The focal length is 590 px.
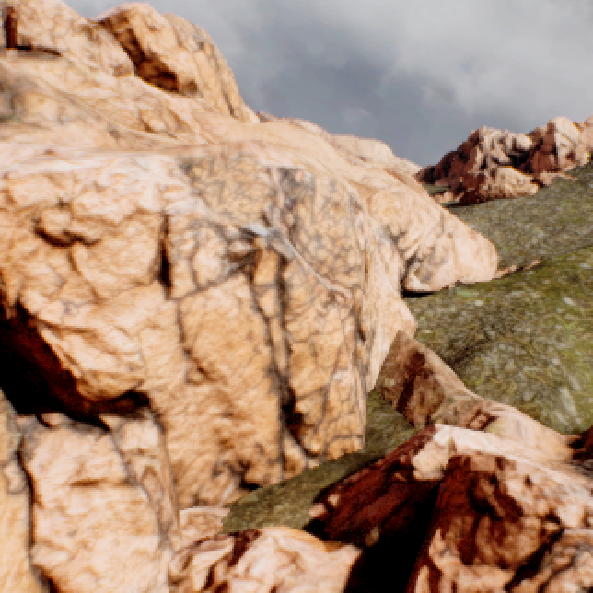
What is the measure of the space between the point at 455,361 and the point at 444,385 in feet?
15.0

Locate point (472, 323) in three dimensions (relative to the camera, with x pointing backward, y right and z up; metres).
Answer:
(-41.48, 12.93, -2.00)

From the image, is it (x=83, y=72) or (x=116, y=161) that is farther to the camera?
(x=83, y=72)

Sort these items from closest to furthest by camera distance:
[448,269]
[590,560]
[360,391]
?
[590,560] → [360,391] → [448,269]

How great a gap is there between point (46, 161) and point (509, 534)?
20422mm

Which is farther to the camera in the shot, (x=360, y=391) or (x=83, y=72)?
(x=83, y=72)

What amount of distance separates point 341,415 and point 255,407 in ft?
17.6

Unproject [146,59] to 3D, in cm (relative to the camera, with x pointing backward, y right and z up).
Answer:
(-4708, -1050, 1716)

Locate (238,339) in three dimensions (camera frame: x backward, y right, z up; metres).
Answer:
(-25.37, -2.25, -1.89)

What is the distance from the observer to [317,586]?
20790 mm

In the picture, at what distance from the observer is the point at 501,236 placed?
71.0 metres

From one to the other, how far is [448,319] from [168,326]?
25294 millimetres

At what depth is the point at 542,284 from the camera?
4611 centimetres

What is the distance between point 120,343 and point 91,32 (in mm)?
30103

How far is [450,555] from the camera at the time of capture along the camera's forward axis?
60.8ft

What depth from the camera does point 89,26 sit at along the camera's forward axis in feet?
145

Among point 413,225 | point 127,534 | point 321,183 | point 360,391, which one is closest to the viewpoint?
point 127,534

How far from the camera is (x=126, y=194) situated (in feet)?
78.3

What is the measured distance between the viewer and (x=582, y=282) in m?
46.9

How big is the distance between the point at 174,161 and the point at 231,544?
16297 millimetres

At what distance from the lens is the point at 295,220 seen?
94.8 feet

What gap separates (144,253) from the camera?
78.3 feet

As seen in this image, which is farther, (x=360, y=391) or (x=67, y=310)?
(x=360, y=391)
